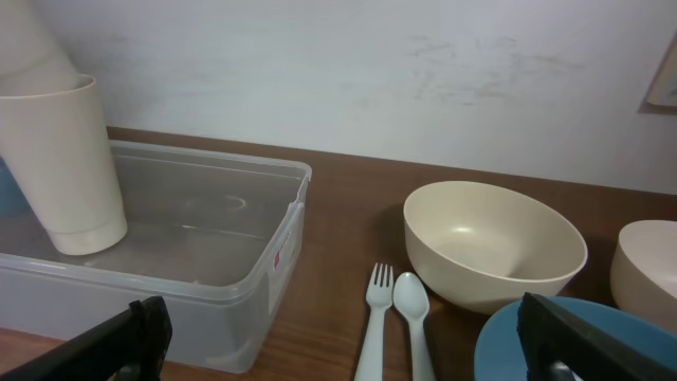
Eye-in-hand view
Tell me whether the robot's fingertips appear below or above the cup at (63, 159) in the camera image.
Below
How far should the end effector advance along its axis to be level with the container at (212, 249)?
24.7 centimetres
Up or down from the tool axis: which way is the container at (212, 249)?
Down
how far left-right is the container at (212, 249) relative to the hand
Left by 13.9 centimetres
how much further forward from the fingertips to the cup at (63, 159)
21.9 centimetres
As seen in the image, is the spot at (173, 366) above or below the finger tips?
Below
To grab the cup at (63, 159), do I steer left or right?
Left
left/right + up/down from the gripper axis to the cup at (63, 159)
Left by 24.8 centimetres, then down by 3.2 centimetres
